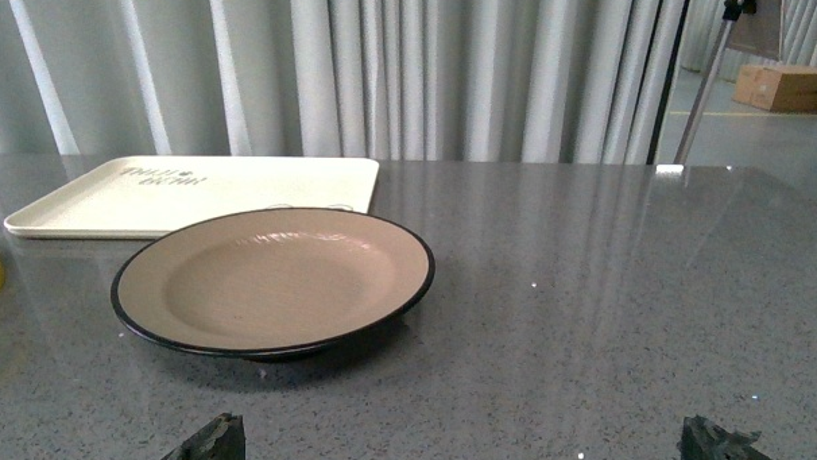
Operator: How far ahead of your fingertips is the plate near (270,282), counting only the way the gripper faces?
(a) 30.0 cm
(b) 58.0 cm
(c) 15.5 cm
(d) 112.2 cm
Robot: (a)
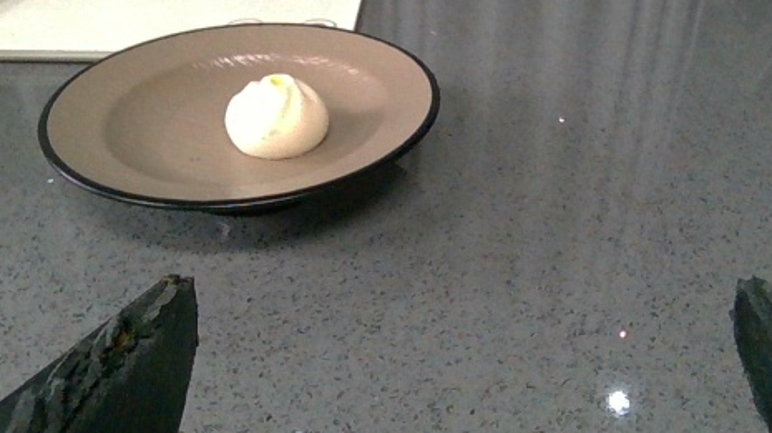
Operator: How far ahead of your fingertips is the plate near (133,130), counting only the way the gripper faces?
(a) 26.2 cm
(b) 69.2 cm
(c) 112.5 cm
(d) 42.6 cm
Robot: (a)
